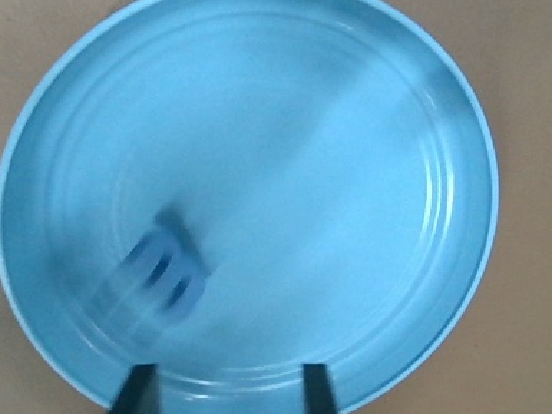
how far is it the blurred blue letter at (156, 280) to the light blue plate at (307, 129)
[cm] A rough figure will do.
~9 centimeters
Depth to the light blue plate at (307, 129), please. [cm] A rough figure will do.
~23 centimeters
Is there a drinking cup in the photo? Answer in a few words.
No, there's no cup.
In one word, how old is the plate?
Unknown
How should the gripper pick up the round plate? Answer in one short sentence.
Grip it by the raised rim and keep it level so that nothing slides off.
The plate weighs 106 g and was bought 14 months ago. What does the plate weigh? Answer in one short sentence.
The plate weighs 106 g.
